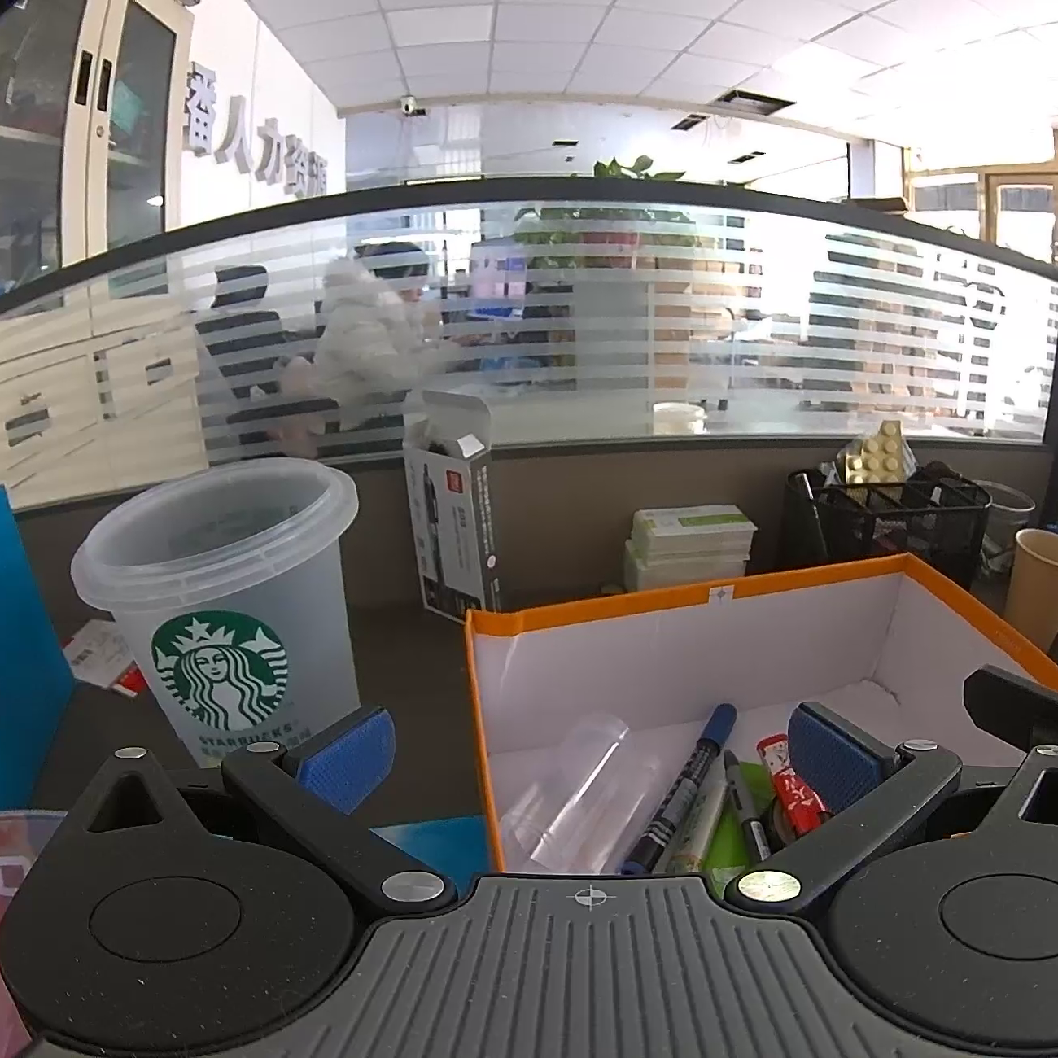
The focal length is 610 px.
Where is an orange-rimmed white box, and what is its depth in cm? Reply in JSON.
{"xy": [698, 592], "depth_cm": 33.3}
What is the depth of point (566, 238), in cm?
42.4
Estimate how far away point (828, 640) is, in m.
0.375
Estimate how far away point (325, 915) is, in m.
0.052
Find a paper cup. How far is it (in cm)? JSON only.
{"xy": [1044, 586], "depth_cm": 39.8}
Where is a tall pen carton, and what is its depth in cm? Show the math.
Position in the image: (458, 529)
Edges: (443, 397), (459, 617)
Apparent size = √((459 − 443)² + (617 − 397)²) = 221 px
Physical size ≈ 17.5 cm
Distance from the camera = focal length × physical size / apparent size = 610 × 17.5 / 221 = 48.3 cm
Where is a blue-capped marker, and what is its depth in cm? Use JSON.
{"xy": [686, 785], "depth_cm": 31.1}
